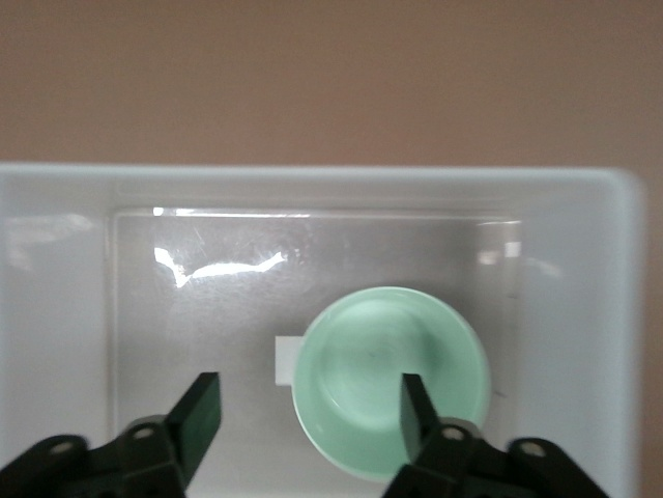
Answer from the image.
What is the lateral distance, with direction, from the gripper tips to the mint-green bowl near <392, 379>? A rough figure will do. Right by 5 cm
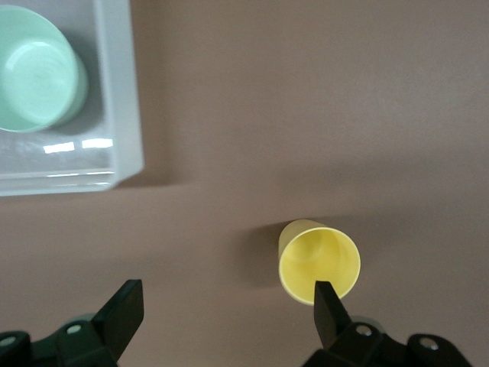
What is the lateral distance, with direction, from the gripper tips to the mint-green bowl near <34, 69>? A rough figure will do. Left by 23 cm
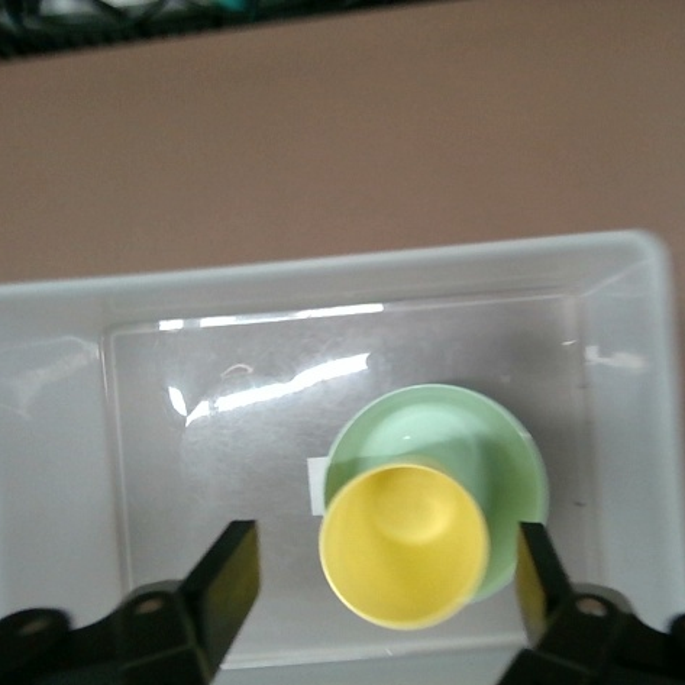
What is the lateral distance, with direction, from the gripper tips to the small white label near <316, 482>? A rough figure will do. Left by 5 cm
